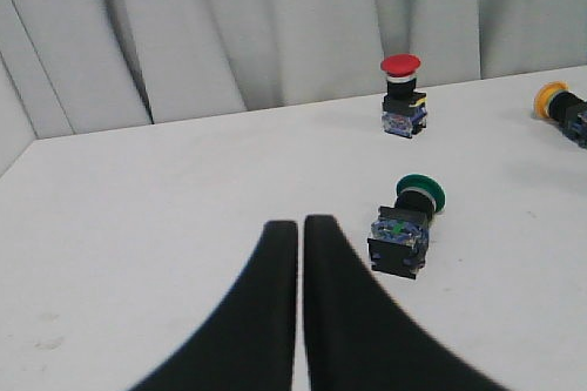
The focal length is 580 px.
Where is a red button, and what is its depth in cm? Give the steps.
Location: (402, 65)
Edges: (380, 65), (419, 65)
Span in the image = 419 − 380 = 39 px
Actual span ≈ 3.7 cm
Depth = focal length × actual span / span in the image = 580 × 3.7 / 39 = 55.0 cm
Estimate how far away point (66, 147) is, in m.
0.69
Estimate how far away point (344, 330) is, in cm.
7.5
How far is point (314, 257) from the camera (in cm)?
9.7
